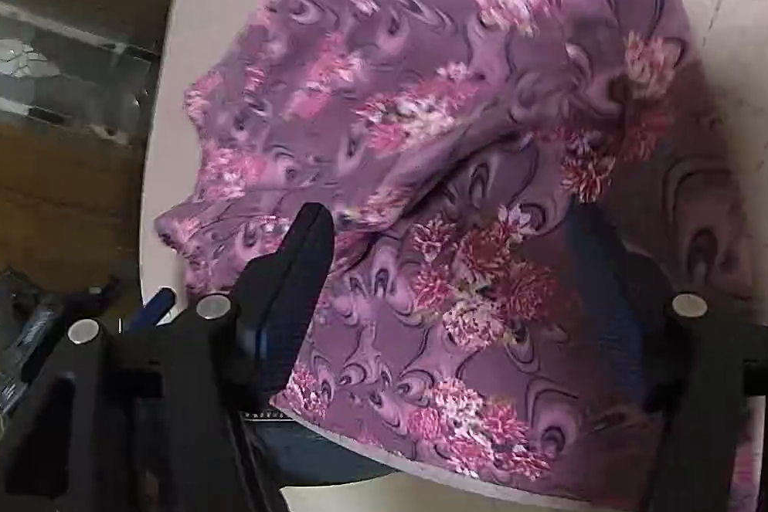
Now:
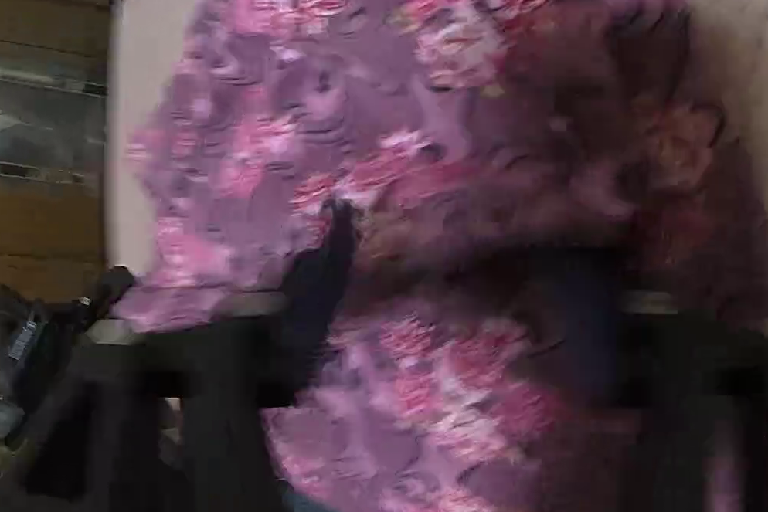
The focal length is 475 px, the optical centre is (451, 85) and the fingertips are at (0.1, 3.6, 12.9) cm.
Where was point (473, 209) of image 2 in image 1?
[503, 102]
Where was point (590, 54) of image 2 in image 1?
[592, 2]
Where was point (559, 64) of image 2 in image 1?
[575, 7]
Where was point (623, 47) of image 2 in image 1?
[619, 0]
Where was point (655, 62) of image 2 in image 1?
[641, 11]
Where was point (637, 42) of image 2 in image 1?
out of view
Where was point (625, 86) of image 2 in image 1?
[619, 25]
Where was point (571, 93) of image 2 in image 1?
[582, 27]
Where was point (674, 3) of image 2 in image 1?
out of view
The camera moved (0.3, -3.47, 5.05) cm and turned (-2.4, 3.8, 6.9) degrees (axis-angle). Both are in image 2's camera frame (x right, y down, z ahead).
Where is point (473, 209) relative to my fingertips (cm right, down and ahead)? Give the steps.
Same point in image 1: (503, 102)
Lens distortion: small
Without the rotation = (503, 102) rotated by (2.4, -3.8, -6.9) degrees = (472, 78)
Disparity in y = 78 − 209 = -131 px
Pixels from centre = 78 − 85 = -7 px
Depth = (focal length × move down − pixels from centre × move ahead) / disparity = (475 × (-3.47) − (-7) × 5.05) / (-131) = (-1648.25 − (-35.35)) / (-131) = -1612.9 / (-131) = 12.3 cm
Right of the camera = (x − centre x) × depth / focal length = (473 − 451) × 12.3 / 475 = 0.6 cm
Down from the camera = (y − centre y) × depth / focal length = (209 − 85) × 12.3 / 475 = 3.2 cm
From the fingertips = (right, down, depth) − fingertips = (0.6, 3.2, 12.3) − (0.1, 3.6, 12.9) = (0.5, -0.4, -0.6) cm
Between the fingers? yes
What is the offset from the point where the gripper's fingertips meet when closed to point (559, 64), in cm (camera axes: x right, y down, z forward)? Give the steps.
Same point in image 1: (575, 7)
Lens distortion: small
Without the rotation = (575, 7) rotated by (2.4, -3.8, -6.9) degrees = (532, -25)
Disparity in y = -25 − 64 = -89 px
Pixels from centre = -25 − 85 = -110 px
Depth = (focal length × move down − pixels from centre × move ahead) / disparity = (475 × (-3.47) − (-110) × 5.05) / (-89) = (-1648.25 − (-555.5)) / (-89) = -1092.75 / (-89) = 12.3 cm
Right of the camera = (x − centre x) × depth / focal length = (559 − 451) × 12.3 / 475 = 2.8 cm
Down from the camera = (y − centre y) × depth / focal length = (64 − 85) × 12.3 / 475 = -0.5 cm
From the fingertips = (right, down, depth) − fingertips = (2.8, -0.5, 12.3) − (0.1, 3.6, 12.9) = (2.7, -4.1, -0.6) cm
Between the fingers? no
